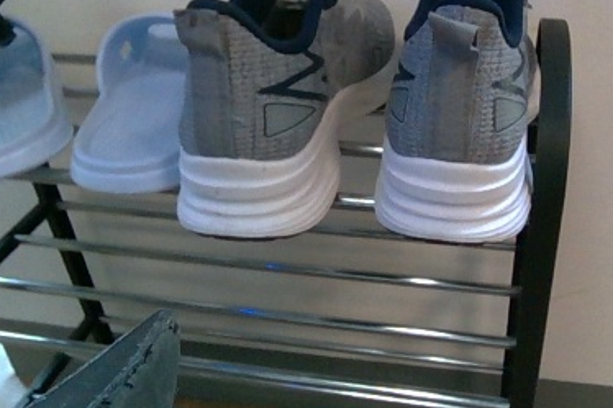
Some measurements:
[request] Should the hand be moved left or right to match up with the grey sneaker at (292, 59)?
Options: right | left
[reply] left
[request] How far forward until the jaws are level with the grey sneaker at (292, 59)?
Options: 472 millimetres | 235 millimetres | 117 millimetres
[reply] 235 millimetres
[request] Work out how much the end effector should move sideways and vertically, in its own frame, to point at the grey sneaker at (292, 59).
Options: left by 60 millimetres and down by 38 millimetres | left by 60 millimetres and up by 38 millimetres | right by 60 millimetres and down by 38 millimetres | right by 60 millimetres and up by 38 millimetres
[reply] left by 60 millimetres and down by 38 millimetres
